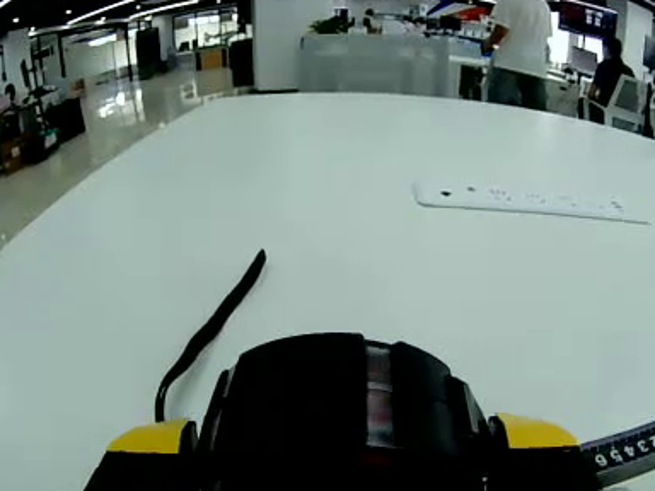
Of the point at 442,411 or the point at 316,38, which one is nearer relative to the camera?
the point at 442,411

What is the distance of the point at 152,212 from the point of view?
337mm

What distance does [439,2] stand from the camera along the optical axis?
5110mm

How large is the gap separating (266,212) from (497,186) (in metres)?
0.249

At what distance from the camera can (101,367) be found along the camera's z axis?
179 millimetres

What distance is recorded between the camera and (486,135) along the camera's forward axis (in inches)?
21.22

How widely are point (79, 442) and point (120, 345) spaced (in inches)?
2.82

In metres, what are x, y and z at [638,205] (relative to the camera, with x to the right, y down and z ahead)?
(0.403, -0.052, 0.339)

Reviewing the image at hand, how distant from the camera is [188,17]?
5023mm

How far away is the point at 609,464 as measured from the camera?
0.336 ft

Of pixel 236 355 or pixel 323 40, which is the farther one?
pixel 323 40

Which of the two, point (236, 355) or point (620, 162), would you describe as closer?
point (236, 355)

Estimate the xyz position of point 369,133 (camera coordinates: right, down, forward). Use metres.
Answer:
(0.062, -0.170, 0.528)

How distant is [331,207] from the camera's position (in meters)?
0.332

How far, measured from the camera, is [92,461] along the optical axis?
0.128 m

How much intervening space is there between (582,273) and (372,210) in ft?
0.633

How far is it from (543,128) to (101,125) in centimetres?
500.6

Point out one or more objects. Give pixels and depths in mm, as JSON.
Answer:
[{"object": "tape measure case", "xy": [347, 435], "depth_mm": 71}]
